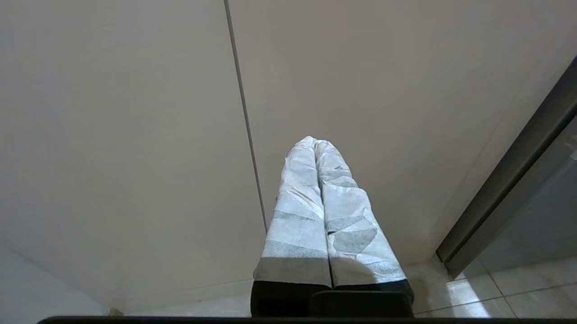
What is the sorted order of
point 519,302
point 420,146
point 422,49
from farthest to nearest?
point 519,302, point 420,146, point 422,49

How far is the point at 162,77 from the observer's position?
16.75 inches

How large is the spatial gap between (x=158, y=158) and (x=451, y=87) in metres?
0.53

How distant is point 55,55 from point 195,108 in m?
0.19

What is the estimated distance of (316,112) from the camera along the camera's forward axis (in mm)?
500

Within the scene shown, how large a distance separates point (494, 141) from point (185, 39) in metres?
0.61

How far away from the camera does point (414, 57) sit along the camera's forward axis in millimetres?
444

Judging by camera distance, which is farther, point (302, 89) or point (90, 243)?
point (90, 243)

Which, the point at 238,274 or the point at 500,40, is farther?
the point at 238,274

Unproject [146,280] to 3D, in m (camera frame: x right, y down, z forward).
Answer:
(-0.430, 0.345, 0.877)

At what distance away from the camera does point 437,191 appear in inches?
27.89

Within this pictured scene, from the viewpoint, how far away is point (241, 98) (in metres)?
0.47

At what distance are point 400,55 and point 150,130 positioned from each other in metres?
0.42

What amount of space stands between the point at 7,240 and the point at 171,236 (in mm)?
363

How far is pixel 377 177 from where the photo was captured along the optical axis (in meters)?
0.64

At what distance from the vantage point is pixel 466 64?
1.511ft

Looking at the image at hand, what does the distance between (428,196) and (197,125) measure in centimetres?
56.4

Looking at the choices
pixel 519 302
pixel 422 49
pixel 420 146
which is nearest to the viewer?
pixel 422 49

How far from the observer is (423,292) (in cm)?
95.4

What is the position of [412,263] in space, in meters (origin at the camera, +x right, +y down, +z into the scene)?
(0.429, 0.341, 1.015)

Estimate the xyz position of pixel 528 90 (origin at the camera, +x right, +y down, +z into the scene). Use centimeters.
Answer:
(42.0, -13.4, 51.0)

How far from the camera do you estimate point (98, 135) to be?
1.593ft
